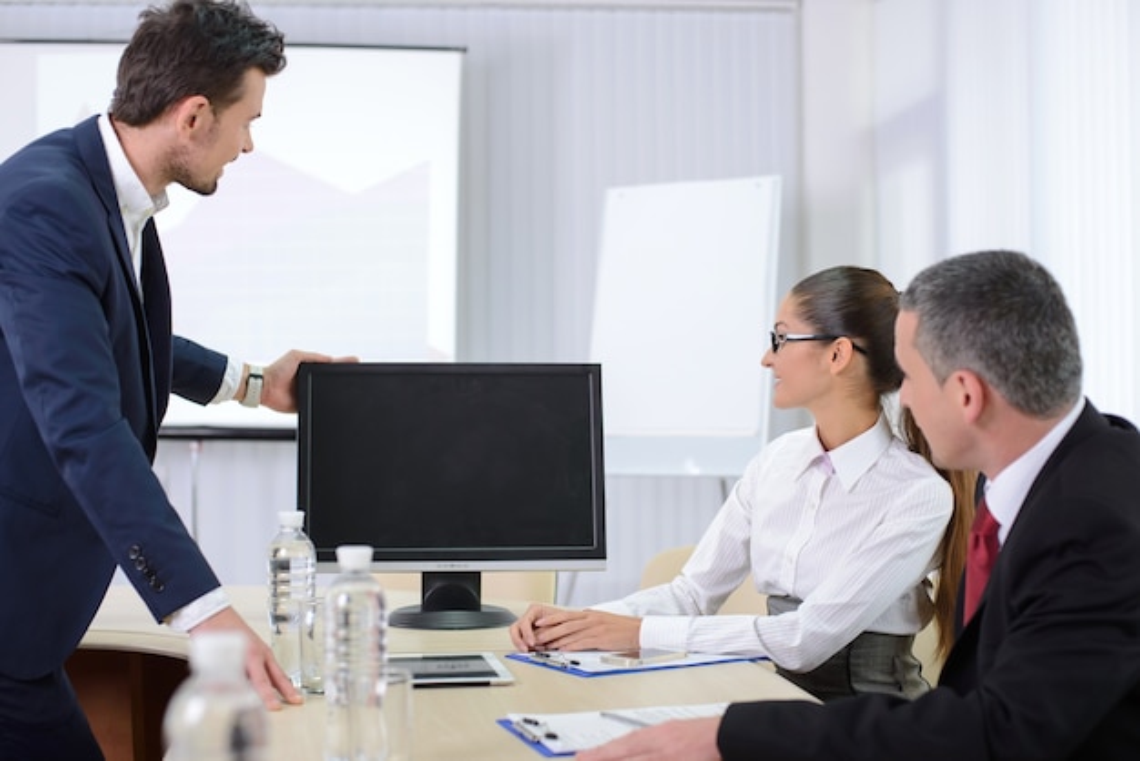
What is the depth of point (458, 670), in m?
1.952
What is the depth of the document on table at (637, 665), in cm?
202.1
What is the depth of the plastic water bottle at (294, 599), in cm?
200.9
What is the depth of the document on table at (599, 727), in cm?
162.2
